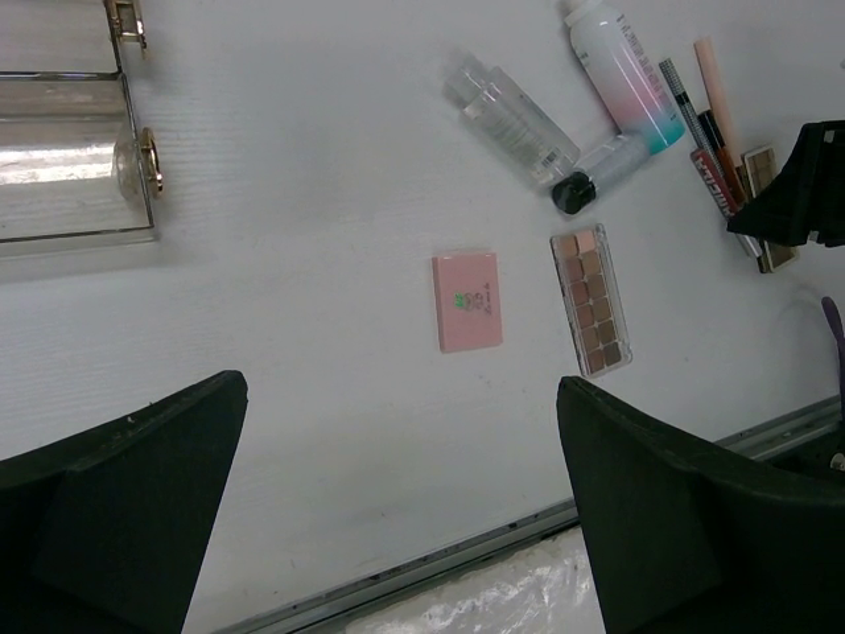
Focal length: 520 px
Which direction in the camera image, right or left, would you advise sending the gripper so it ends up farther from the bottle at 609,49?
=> left
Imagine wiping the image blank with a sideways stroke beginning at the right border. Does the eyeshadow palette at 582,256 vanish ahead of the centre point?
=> yes
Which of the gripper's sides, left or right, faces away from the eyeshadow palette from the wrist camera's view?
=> left
